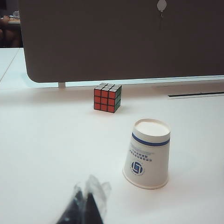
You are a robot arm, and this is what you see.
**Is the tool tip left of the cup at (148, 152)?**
Yes

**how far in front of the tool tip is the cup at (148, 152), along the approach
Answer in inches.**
Approximately 6.5 inches

